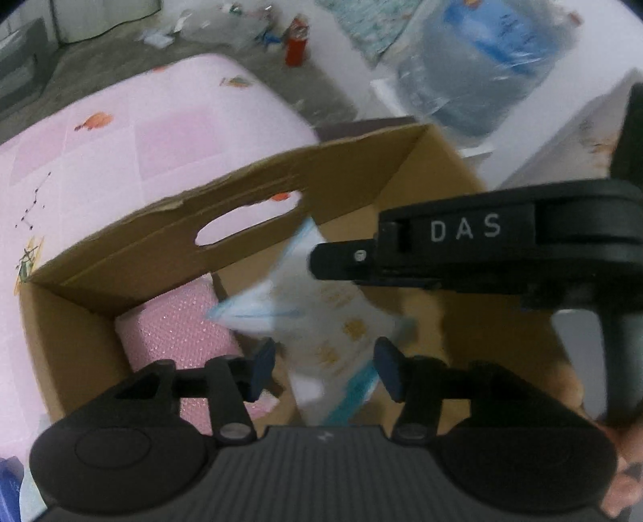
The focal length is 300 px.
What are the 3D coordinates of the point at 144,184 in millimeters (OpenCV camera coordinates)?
(-186, -89, 257)

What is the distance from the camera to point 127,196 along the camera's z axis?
247mm

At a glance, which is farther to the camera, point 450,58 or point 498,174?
point 498,174

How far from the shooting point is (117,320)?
7.07 inches

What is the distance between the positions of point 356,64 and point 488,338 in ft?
3.770

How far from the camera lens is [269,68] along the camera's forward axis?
3.646 ft

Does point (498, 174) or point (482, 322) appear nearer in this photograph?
point (482, 322)

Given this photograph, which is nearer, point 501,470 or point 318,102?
point 501,470

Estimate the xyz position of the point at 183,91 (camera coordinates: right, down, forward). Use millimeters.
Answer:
(-192, -241, 317)

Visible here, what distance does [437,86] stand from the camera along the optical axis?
479 millimetres

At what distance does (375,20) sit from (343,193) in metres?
0.938

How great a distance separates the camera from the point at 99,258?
13.2 centimetres

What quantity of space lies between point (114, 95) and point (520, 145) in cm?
85.5

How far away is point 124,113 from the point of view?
28.3 centimetres

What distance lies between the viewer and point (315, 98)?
1096mm

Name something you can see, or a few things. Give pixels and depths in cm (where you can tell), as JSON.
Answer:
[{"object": "red can", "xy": [297, 43], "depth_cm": 105.9}, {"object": "big water bottle", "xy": [482, 60]}, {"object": "pink play mat", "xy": [120, 140], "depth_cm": 26.8}, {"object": "pink bubble-wrap roll", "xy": [177, 329], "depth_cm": 18.6}, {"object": "open cardboard box", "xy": [161, 249], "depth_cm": 16.6}]

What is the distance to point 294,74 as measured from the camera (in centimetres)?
112.5

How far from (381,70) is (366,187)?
2.948 ft
